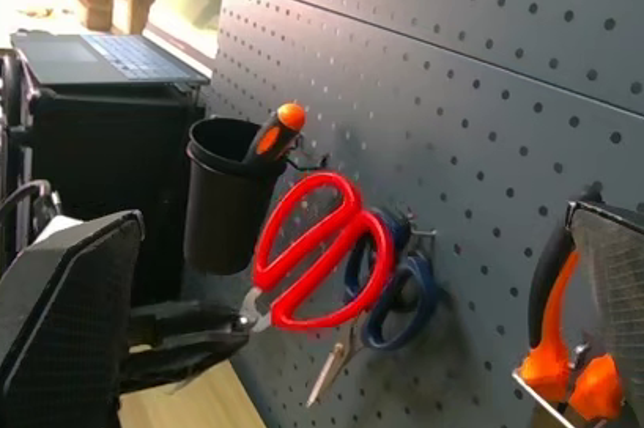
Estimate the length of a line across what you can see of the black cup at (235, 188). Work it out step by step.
Real span ≈ 13.2 cm
Endpoints: (232, 275), (238, 119)
Span in pixels = √((238 - 232)² + (275 - 119)²) = 156 px
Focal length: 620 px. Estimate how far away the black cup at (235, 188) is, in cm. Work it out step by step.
Distance = focal length · real span / span in pixels = 620 · 13.2 / 156 = 52.5 cm
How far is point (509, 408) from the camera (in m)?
0.33
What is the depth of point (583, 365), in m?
0.29
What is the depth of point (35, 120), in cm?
78.3
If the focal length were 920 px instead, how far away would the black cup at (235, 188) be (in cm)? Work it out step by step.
Distance = focal length · real span / span in pixels = 920 · 13.2 / 156 = 77.8 cm
